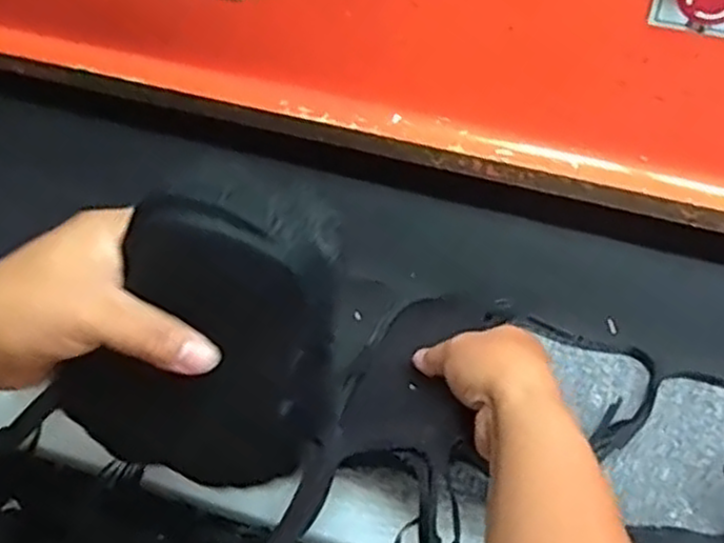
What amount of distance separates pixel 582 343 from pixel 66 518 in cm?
37.2

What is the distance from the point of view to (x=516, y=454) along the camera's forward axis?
393mm

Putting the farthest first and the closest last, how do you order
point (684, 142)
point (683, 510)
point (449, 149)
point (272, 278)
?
point (449, 149) > point (684, 142) > point (683, 510) > point (272, 278)

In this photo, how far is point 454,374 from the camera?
0.468 metres

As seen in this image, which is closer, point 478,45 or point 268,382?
point 268,382

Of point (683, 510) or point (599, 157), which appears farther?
point (599, 157)

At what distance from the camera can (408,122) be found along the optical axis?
62.2 centimetres

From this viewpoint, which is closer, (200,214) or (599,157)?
(200,214)

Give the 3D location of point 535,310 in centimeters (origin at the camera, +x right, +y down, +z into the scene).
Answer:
(12.9, 2.9, 58.0)

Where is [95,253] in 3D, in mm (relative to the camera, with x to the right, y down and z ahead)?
(-124, -9, 375)

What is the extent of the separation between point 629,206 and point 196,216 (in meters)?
0.357

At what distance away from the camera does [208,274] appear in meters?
0.352

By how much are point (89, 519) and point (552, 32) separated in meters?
0.445

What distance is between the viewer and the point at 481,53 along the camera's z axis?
0.557 m

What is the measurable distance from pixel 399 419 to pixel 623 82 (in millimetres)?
277

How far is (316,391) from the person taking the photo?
409mm

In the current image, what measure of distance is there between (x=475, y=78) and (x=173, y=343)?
1.051 feet

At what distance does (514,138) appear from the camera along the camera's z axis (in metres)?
0.603

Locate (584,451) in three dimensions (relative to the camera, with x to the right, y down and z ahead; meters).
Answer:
(0.109, 0.088, 0.380)

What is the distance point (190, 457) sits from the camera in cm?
41.2

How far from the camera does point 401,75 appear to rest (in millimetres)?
594

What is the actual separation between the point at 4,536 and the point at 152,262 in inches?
10.33

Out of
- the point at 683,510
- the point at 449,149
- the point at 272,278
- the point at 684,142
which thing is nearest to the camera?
the point at 272,278
